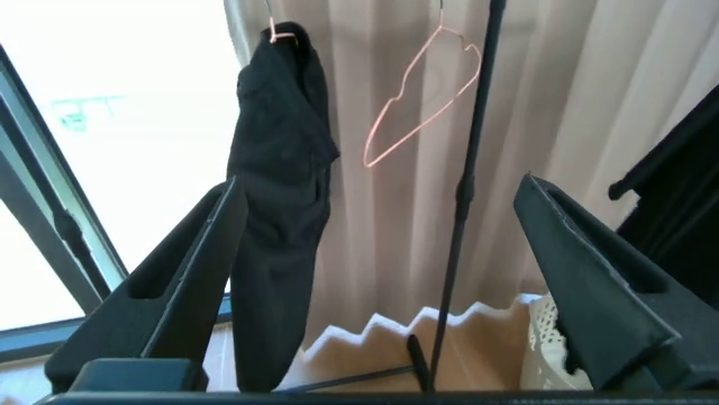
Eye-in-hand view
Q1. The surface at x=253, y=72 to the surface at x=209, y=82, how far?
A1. 23.5in

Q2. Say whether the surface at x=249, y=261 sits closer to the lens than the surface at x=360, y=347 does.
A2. Yep

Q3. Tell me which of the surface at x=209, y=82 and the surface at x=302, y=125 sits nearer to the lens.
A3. The surface at x=302, y=125

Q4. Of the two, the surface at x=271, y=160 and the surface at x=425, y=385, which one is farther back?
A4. The surface at x=425, y=385

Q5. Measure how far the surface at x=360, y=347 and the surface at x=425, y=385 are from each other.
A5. 10.7in

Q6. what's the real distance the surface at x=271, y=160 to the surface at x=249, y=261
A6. 5.4in

